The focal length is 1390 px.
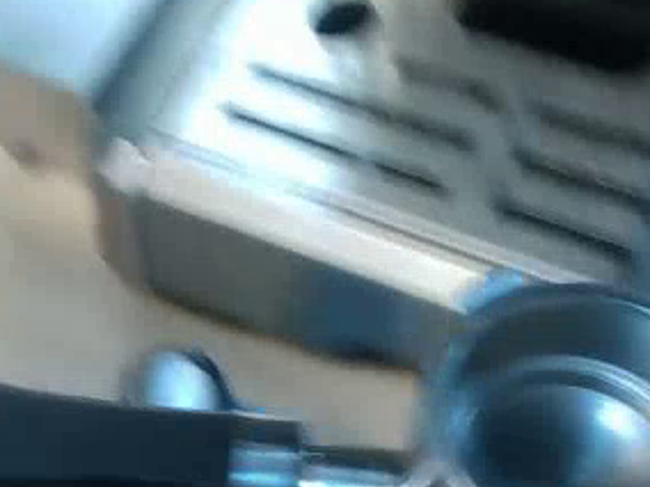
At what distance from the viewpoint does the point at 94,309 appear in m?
0.423

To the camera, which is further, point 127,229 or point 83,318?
point 83,318

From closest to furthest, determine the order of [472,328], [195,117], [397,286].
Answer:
[472,328] → [397,286] → [195,117]

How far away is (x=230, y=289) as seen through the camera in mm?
388

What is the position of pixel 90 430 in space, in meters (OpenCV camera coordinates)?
(-0.041, 0.033, 0.246)

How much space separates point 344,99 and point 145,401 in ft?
0.341

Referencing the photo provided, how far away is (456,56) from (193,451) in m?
0.172

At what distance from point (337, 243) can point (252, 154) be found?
1.39 inches

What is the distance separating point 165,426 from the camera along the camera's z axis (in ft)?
0.816

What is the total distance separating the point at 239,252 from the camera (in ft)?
1.225

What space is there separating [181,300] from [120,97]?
0.064m

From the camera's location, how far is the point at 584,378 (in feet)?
0.834

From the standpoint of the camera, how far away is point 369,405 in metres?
0.393

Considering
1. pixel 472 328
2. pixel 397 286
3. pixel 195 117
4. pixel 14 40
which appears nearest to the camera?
pixel 472 328

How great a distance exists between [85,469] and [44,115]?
20.2 cm

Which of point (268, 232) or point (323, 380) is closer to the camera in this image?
point (268, 232)

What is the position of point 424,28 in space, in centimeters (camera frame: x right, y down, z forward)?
(2.7, -5.9, 38.8)

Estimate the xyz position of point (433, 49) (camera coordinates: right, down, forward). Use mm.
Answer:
(30, -53, 384)

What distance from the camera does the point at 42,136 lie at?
1.436 ft

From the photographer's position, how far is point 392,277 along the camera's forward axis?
35.4cm

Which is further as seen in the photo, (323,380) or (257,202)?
(323,380)

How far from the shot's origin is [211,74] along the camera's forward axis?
15.34 inches

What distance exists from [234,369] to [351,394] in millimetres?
36
